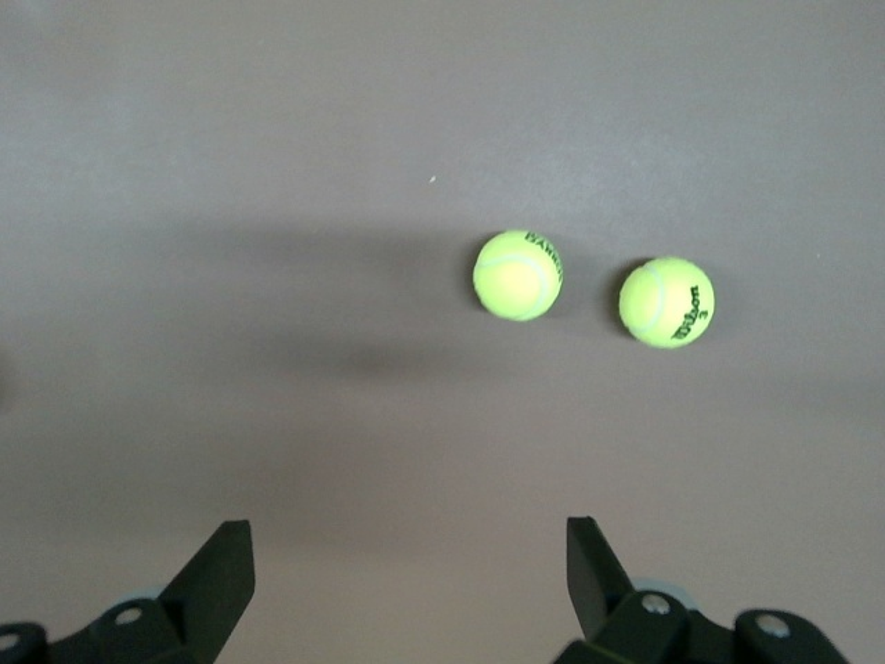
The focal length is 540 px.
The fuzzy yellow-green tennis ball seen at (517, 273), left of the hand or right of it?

That's right.

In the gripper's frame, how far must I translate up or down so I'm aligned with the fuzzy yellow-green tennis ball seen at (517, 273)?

The gripper should go 7.7 centimeters up.

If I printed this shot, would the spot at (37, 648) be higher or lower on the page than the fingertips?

The spot at (37, 648) is lower in the shot.

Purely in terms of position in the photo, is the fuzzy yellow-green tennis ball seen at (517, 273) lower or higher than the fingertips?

The fuzzy yellow-green tennis ball seen at (517, 273) is higher in the photo.

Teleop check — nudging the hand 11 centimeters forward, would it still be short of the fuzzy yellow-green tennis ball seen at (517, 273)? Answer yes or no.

yes

